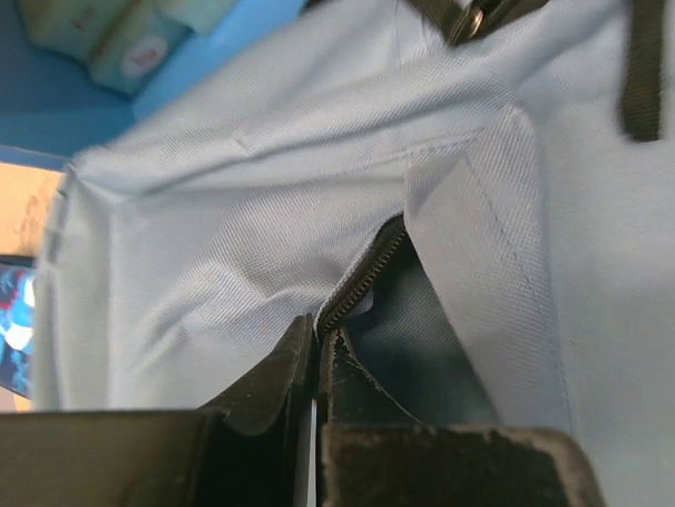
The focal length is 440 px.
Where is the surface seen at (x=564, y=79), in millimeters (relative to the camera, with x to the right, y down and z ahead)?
(81, -62, 152)

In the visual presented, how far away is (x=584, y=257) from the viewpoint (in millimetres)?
148

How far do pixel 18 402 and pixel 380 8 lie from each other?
438 mm

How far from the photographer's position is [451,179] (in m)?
0.146

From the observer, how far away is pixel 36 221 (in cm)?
38.0

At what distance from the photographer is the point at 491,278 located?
0.452ft

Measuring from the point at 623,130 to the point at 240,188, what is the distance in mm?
152

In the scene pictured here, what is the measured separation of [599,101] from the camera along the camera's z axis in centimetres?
14.9

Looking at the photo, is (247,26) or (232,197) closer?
(232,197)

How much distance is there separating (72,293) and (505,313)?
0.205m

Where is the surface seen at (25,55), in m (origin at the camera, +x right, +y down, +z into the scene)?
(-0.169, -0.107, 0.236)

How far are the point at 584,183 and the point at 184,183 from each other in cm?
17.0

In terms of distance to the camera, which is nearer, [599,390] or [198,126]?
[599,390]

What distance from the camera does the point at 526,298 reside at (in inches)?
5.27

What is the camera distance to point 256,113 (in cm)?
19.3

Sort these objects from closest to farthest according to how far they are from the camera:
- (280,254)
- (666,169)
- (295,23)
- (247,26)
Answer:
1. (666,169)
2. (280,254)
3. (295,23)
4. (247,26)

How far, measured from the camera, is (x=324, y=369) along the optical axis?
98mm

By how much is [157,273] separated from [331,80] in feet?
0.390

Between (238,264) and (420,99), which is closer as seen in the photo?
(420,99)

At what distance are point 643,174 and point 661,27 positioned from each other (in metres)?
0.046

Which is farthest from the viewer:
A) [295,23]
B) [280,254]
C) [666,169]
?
[295,23]

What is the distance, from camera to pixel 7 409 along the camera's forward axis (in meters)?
0.396

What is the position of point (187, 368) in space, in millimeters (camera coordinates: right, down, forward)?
(-65, 50, 189)
